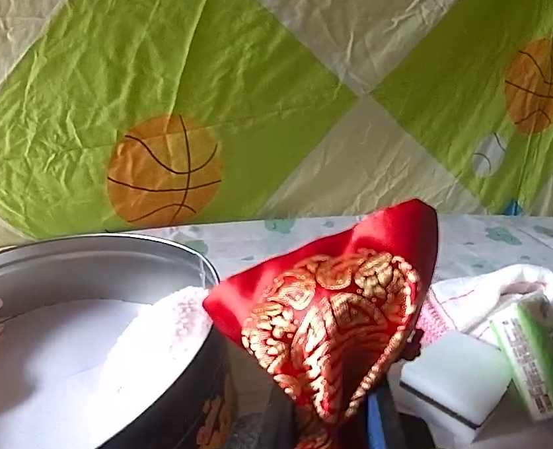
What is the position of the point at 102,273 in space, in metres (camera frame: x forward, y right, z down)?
(0.316, -0.147, 0.036)

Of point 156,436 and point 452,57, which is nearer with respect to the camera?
point 156,436

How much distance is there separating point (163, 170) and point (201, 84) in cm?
11.2

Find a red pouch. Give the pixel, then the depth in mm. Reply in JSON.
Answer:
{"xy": [335, 319], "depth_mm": 104}

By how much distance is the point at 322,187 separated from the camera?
0.535 metres

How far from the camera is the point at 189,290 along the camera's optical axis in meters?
0.221

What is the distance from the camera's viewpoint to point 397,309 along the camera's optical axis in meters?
0.107

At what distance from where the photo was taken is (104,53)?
16.28 inches

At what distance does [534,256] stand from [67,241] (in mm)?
494

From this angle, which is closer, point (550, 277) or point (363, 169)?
point (550, 277)

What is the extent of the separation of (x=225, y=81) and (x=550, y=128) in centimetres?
49.6

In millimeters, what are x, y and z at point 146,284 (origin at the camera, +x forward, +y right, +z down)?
(309, -105, 45)

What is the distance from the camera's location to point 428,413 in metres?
0.188

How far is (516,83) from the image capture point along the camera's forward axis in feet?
1.654

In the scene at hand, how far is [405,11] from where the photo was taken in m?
0.449

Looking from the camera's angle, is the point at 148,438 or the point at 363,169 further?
the point at 363,169

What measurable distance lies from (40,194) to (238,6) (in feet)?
1.083

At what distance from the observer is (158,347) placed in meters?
0.181
